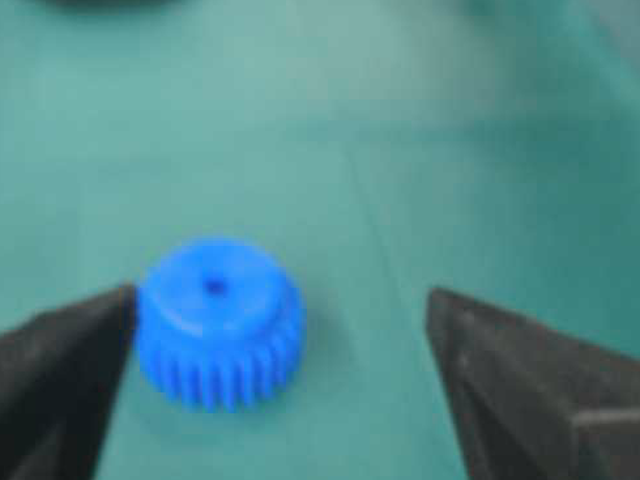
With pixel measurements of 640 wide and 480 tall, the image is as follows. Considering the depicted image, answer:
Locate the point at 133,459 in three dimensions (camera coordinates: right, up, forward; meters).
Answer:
(-0.080, -0.095, 0.361)

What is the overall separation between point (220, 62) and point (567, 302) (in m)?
0.297

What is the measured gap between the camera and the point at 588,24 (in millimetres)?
653

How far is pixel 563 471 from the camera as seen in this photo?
99 millimetres

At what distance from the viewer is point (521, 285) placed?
44.9 centimetres

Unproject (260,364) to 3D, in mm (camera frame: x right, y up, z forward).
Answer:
(-26, -55, 372)

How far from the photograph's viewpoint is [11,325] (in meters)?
0.415

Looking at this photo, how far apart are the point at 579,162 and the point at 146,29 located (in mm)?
319

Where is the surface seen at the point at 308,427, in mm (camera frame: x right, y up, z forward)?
(-5, -84, 377)

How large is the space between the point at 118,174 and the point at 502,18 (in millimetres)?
324

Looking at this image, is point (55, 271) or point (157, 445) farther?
point (55, 271)

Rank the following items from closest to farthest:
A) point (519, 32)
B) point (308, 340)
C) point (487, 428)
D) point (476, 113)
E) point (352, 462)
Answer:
point (487, 428) < point (352, 462) < point (308, 340) < point (476, 113) < point (519, 32)

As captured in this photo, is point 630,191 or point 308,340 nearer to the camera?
point 308,340

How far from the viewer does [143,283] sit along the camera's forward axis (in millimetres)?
440

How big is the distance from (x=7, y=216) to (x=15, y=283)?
0.180ft

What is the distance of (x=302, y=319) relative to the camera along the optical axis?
0.392m

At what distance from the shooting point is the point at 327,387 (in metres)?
0.394

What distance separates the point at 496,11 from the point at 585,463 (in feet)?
2.010

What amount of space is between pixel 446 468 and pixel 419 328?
81mm

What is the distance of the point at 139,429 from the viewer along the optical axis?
37.2cm

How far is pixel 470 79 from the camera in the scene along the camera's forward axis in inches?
23.41

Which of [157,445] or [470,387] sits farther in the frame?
[157,445]

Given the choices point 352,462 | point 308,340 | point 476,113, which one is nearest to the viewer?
point 352,462
